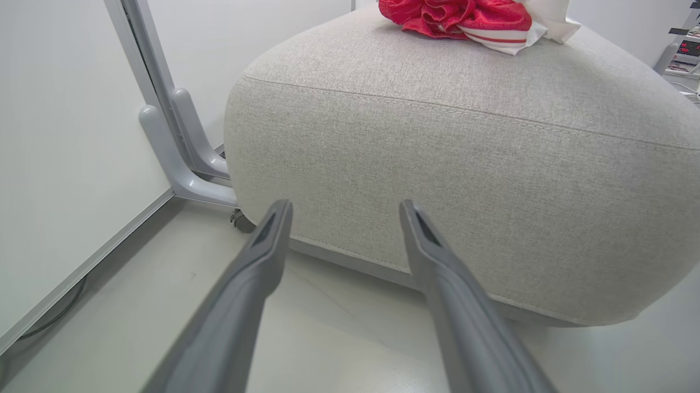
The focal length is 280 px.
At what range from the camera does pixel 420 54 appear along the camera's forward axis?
1.000 feet

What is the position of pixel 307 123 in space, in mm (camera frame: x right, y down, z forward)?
(-47, -80, 307)

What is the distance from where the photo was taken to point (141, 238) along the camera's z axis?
58.7cm

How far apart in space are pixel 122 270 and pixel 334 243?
43.2 cm

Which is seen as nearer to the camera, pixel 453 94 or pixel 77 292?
pixel 453 94

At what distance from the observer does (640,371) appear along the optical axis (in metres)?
0.382

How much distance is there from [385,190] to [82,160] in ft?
1.476

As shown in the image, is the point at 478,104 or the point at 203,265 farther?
the point at 203,265

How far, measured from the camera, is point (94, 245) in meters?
0.453

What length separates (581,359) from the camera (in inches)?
15.67

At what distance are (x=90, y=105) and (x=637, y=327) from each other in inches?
35.73

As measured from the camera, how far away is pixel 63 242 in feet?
1.336

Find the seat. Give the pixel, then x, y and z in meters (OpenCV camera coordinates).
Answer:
[476, 156], at (0.115, -0.037, 0.257)

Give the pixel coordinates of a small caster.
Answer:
(239, 220)

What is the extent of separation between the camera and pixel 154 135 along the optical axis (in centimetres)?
51.0

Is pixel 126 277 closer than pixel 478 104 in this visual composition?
No

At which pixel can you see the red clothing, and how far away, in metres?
(464,12), 0.301 metres

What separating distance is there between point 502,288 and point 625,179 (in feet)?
0.560

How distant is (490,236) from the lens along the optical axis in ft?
0.959

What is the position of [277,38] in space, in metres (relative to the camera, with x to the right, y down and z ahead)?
(-0.215, -0.469, 0.823)
